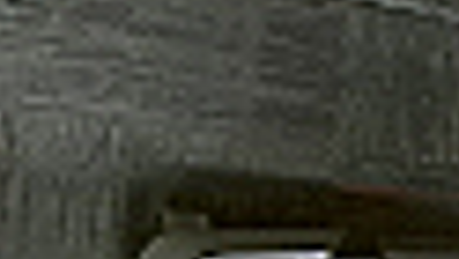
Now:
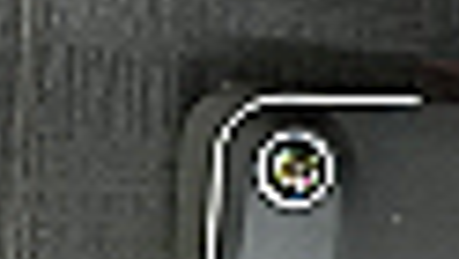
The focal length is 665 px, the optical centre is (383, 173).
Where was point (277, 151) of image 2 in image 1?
out of view
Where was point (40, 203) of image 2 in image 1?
out of view
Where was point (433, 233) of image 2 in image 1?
out of view
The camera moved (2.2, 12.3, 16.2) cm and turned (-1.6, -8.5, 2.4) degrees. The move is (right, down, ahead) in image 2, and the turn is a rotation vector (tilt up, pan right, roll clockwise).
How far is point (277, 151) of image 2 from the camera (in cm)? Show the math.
In image 1: out of view, so can't triangulate
Depth by eye ≈ 46.0 cm
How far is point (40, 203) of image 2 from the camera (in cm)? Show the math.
In image 1: out of view, so can't triangulate
Depth by eye ≈ 67.2 cm
